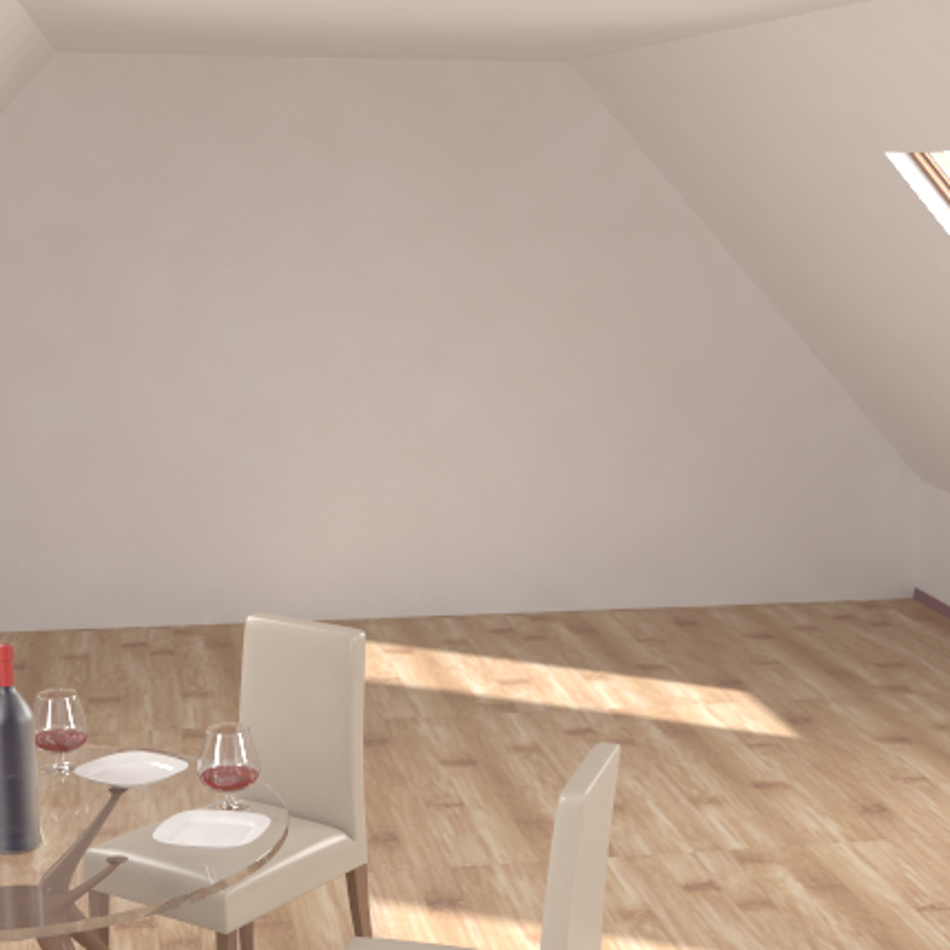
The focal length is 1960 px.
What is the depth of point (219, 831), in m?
4.148
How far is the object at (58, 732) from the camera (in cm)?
459.0
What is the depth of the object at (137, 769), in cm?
455.8
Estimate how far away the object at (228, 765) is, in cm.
432.7
